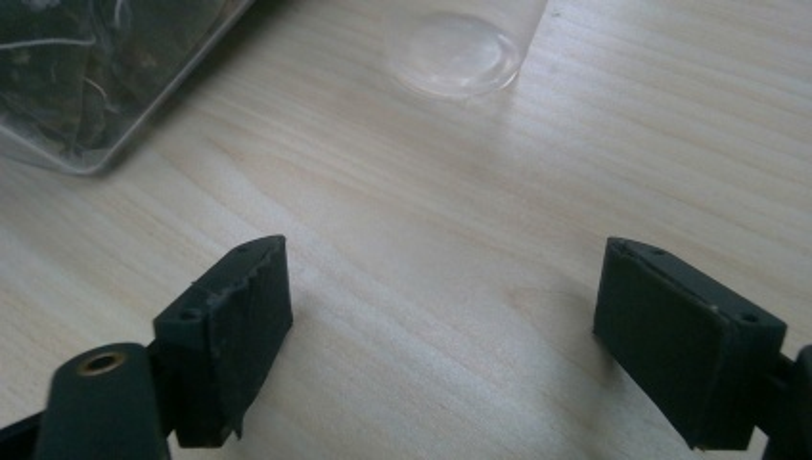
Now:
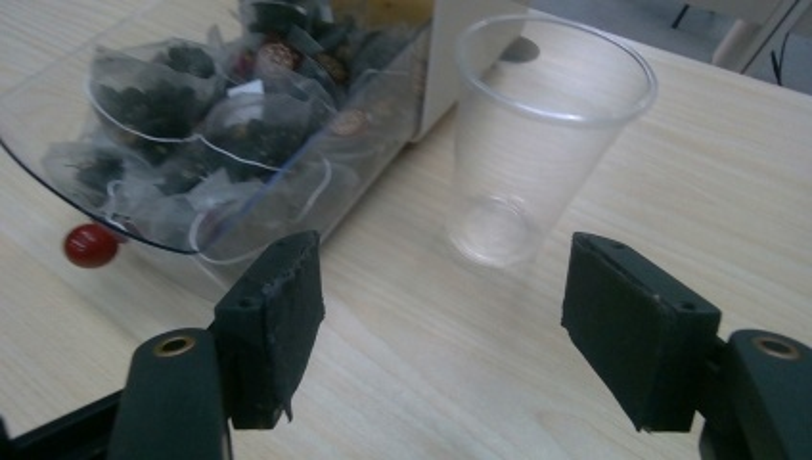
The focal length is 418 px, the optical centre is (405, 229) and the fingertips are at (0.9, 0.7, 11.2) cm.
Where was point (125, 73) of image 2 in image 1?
out of view
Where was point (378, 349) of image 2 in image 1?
[271, 215]
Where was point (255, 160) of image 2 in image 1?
out of view
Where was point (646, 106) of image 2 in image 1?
out of view
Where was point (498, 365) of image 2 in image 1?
[452, 227]
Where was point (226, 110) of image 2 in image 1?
out of view
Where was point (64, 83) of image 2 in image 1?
out of view
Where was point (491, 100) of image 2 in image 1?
out of view
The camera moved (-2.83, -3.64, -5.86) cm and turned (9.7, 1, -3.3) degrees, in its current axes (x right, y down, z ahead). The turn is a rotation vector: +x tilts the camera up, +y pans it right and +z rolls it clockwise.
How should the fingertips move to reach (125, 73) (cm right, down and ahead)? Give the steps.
Same point in image 1: out of view, so can't triangulate
Depth ~ 15.7 cm
Right of the camera ~ -10.6 cm
Down from the camera ~ -6.0 cm
Offset = (right, down, depth) - fingertips = (-10.6, -6.0, 15.7) - (0.9, 0.7, 11.2) = (-11.5, -6.7, 4.5) cm
Would the fingertips close on that exact spot? no
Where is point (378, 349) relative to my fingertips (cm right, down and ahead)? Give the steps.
Same point in image 1: (271, 215)
Lens distortion: small
Corrected for the turn = (271, 215) rotated by (-9.7, -1, 3.3) degrees = (261, 278)
Shift in x = 261 - 378 = -117 px
Pixels from centre = 261 - 405 = -144 px
Depth = (focal length * move right - pixels from centre * move ahead) / shift = (418 * (-2.83) - (-144) * (-5.86)) / (-117) = (-1182.94 - 843.84) / (-117) = -2026.78 / (-117) = 17.3 cm
Right of the camera = (x - centre x) * depth / focal length = (378 - 405) * 17.3 / 418 = -1.1 cm
Down from the camera = (y - centre y) * depth / focal length = (349 - 229) * 17.3 / 418 = 5.0 cm
Offset = (right, down, depth) - fingertips = (-1.1, 5.0, 17.3) - (0.9, 0.7, 11.2) = (-2.0, 4.3, 6.1) cm
Would the fingertips close on that exact spot? no
